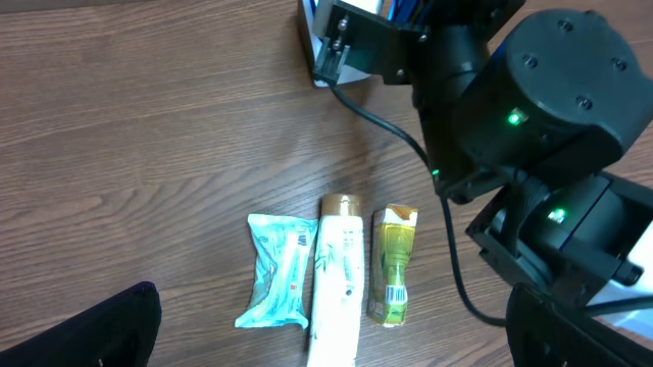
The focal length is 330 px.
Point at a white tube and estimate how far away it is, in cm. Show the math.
Location: (339, 275)
Opposite edges: (314, 279), (363, 283)
Apparent size = √((363 - 314)² + (283 - 279)²) = 49 px
Actual size ≈ 5.5 cm
Distance from the camera = focal length × actual size / apparent size = 330 × 5.5 / 49 = 37.0 cm
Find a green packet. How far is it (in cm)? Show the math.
Location: (395, 219)
Opposite edges: (383, 325), (397, 205)
Apparent size = √((397 - 383)² + (325 - 205)²) = 121 px
Actual size ≈ 13.1 cm
Distance from the camera = focal length × actual size / apparent size = 330 × 13.1 / 121 = 35.7 cm
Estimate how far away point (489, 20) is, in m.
0.227
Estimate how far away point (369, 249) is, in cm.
42.3
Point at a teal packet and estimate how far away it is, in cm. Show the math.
Location: (282, 233)
Opposite edges: (271, 327), (282, 216)
Apparent size = √((282 - 271)² + (327 - 216)²) = 112 px
Actual size ≈ 12.4 cm
Distance from the camera = focal length × actual size / apparent size = 330 × 12.4 / 112 = 36.5 cm
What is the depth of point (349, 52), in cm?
25.2
